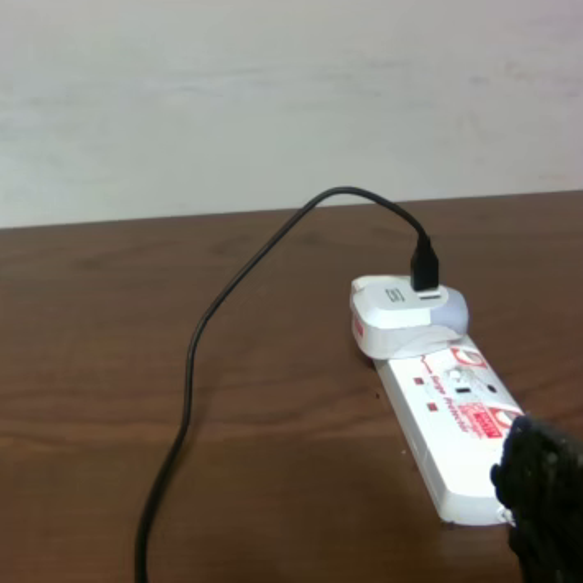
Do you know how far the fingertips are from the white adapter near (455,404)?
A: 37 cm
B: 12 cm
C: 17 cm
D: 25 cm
D
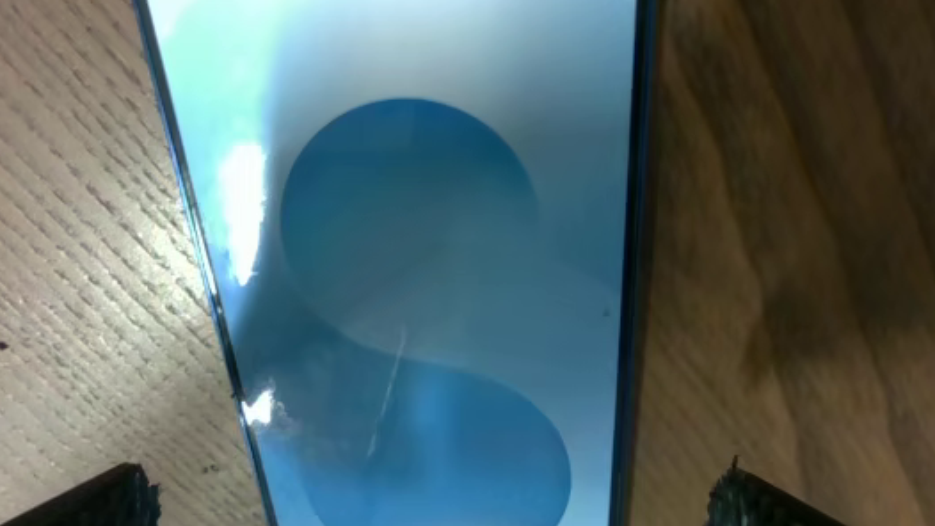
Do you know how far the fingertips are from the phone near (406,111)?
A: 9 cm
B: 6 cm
B
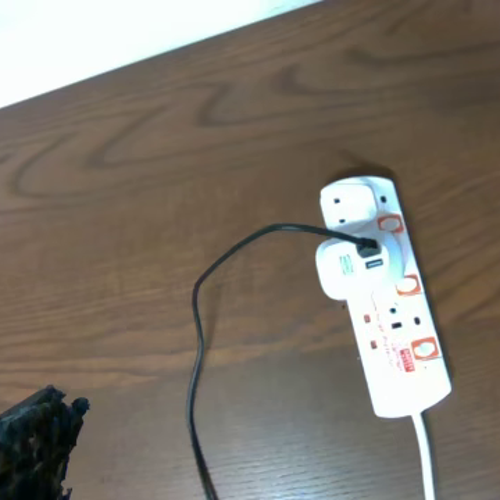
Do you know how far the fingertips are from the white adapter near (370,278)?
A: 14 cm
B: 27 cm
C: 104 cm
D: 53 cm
B
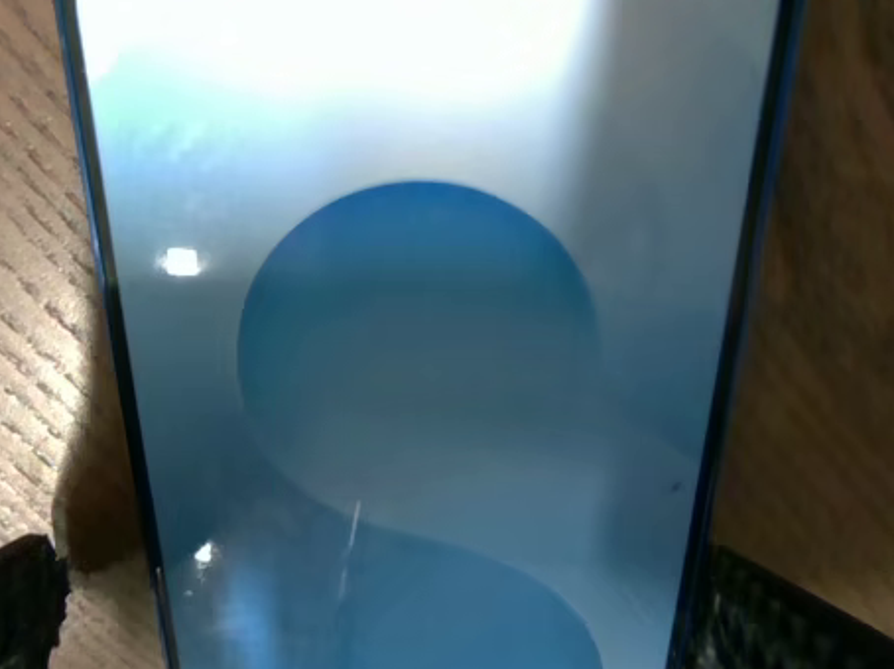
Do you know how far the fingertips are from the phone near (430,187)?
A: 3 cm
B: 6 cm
B
